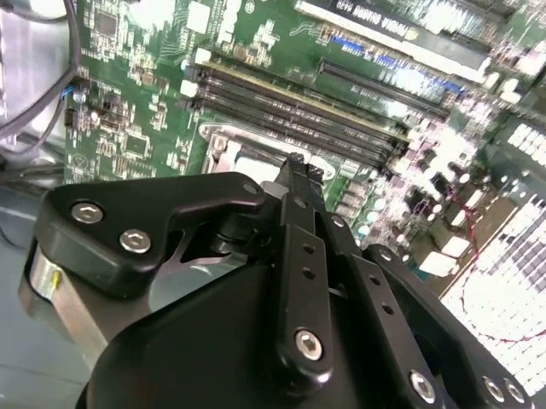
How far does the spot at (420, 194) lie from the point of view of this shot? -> Its depth is about 25.3 cm.
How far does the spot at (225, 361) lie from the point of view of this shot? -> Its depth is about 6.1 cm.
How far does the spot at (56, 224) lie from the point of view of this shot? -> Its depth is about 6.7 cm.
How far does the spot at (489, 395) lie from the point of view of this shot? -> Its depth is about 7.3 cm.
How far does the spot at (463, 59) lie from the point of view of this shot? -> Its depth is about 14.5 cm.
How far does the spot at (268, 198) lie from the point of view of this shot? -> Its depth is about 12.1 cm.
